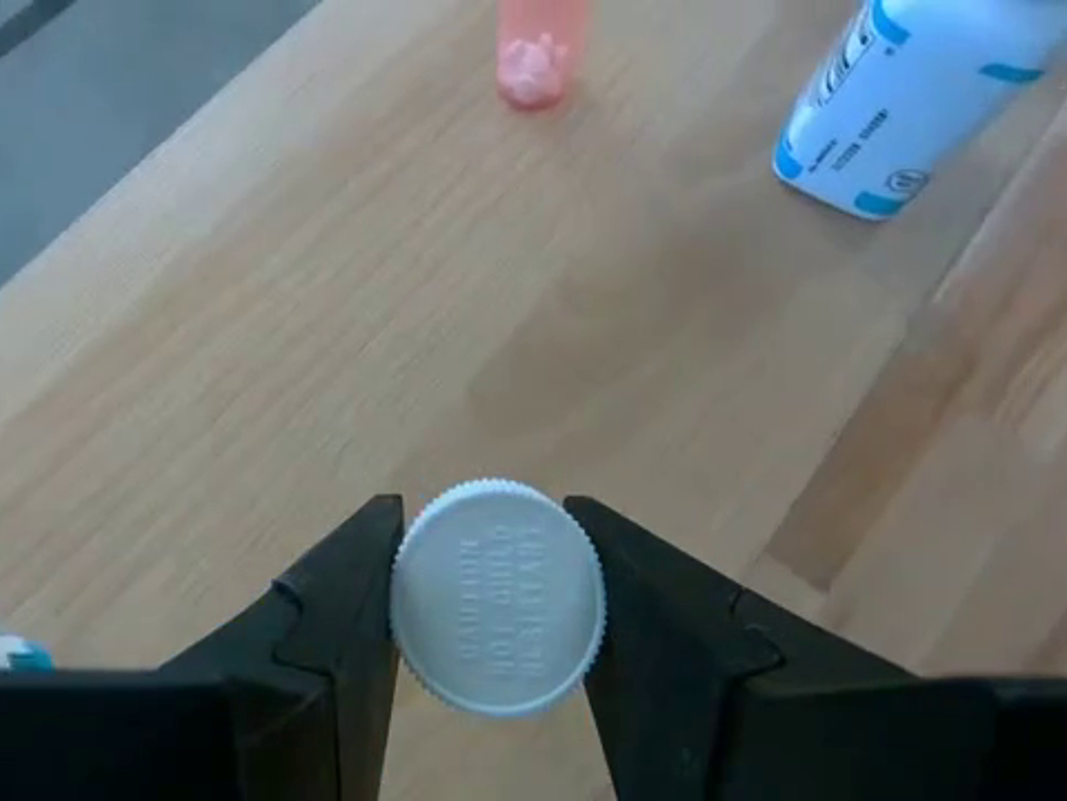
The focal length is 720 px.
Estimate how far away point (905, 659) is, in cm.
29.7
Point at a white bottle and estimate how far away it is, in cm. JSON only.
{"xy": [936, 58], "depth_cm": 15.0}
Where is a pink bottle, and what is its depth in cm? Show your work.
Position in the image: (545, 78)
Endpoints: (496, 55), (581, 55)
Span in the image = 581 - 496 = 85 px
Actual span ≈ 2.4 cm
Depth = focal length × actual span / span in the image = 720 × 2.4 / 85 = 20.3 cm
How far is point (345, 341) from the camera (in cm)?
18.7
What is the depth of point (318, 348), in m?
0.187
